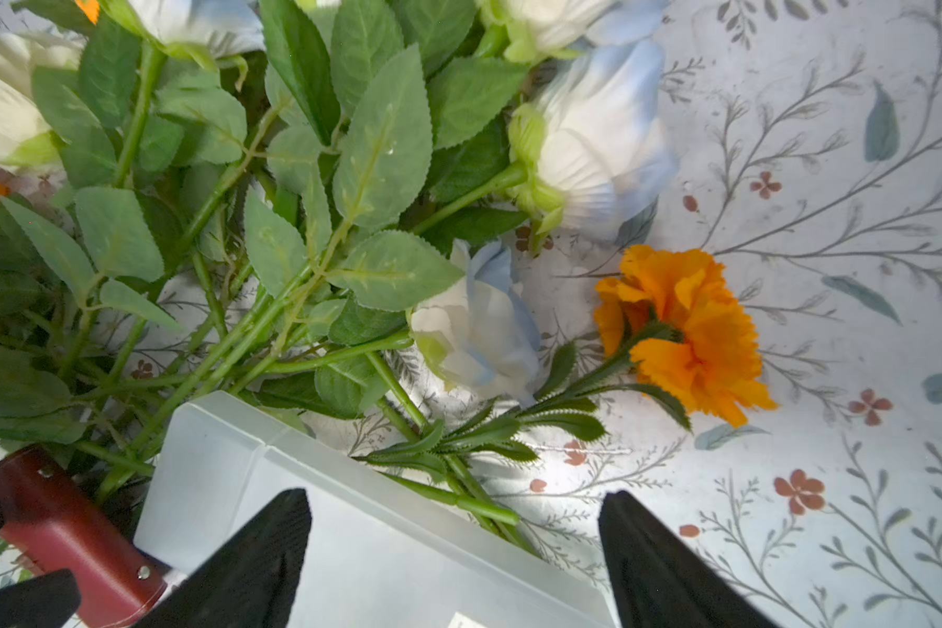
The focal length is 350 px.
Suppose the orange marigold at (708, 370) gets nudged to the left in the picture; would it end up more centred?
yes
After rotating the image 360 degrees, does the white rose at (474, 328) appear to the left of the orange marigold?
yes
